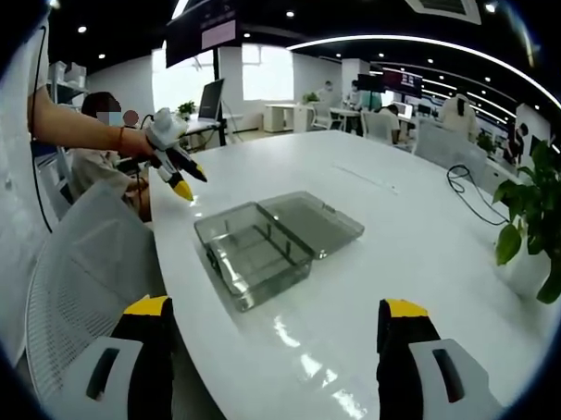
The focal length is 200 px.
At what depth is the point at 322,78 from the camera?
5.23 metres

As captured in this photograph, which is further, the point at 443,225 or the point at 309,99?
the point at 309,99

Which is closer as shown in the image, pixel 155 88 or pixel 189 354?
pixel 189 354

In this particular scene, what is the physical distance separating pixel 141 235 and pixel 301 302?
12.39 inches

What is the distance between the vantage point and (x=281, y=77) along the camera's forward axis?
4.69 m

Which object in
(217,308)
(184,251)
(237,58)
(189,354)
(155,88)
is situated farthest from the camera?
(237,58)

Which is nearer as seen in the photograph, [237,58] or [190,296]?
[190,296]

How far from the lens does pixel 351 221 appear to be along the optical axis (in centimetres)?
32.1

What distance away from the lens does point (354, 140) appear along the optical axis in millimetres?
1021

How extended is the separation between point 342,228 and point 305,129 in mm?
3759

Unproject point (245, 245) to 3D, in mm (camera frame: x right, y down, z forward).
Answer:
(-57, 58, 313)

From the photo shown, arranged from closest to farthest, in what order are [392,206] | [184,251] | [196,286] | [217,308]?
[217,308], [196,286], [184,251], [392,206]

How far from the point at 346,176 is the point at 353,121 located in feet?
12.17

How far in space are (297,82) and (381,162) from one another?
220.77 inches

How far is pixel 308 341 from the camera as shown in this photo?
18.0cm

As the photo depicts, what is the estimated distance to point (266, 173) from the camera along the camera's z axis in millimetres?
572

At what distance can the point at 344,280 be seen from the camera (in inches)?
9.96

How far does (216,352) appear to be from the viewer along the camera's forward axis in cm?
16.6

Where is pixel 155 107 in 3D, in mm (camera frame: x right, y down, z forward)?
(-2905, -2432, 3470)

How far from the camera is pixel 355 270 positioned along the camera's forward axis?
0.877 ft

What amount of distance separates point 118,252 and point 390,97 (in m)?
5.40

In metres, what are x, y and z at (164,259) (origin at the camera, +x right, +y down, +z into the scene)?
(-0.195, 0.082, 0.281)

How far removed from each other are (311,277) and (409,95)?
282.3 cm
